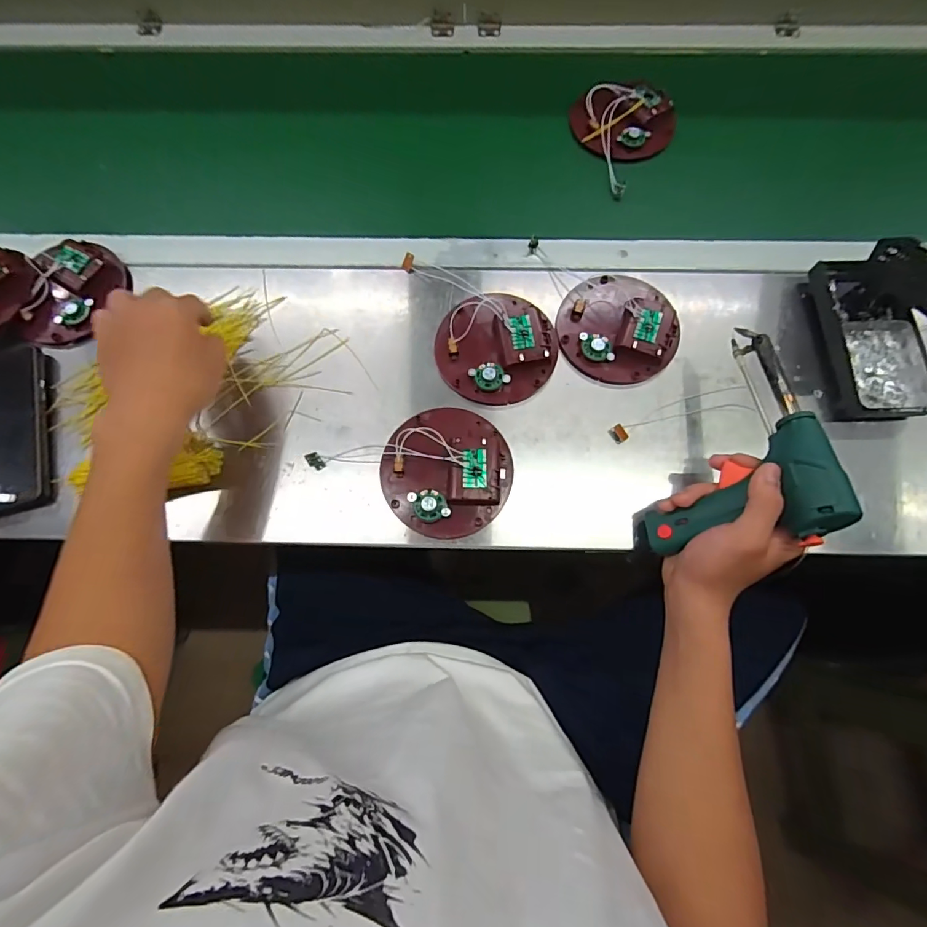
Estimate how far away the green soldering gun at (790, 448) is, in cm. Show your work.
Opposite edges: (634, 514), (862, 514)
Physical span ~ 18.9 cm
Span in the image = 862 - 634 = 228 px
Focal length ~ 470 px
Distance = focal length * physical span / span in the image = 470 * 18.9 / 228 = 39.0 cm
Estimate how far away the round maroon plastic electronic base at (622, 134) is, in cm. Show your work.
Opposite edges: (644, 84), (617, 200)
Physical span ~ 14.0 cm
Span in the image = sqrt((644 - 617)**2 + (200 - 84)**2) = 119 px
Distance = focal length * physical span / span in the image = 470 * 14.0 / 119 = 55.3 cm
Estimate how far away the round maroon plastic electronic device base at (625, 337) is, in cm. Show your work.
Opposite edges: (555, 330), (680, 330)
Physical span ~ 12.5 cm
Span in the image = 680 - 555 = 125 px
Distance = focal length * physical span / span in the image = 470 * 12.5 / 125 = 47.0 cm
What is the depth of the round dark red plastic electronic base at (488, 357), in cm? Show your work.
Opposite edges: (434, 350), (558, 350)
Physical span ~ 12.2 cm
Span in the image = 558 - 434 = 124 px
Distance = focal length * physical span / span in the image = 470 * 12.2 / 124 = 46.2 cm
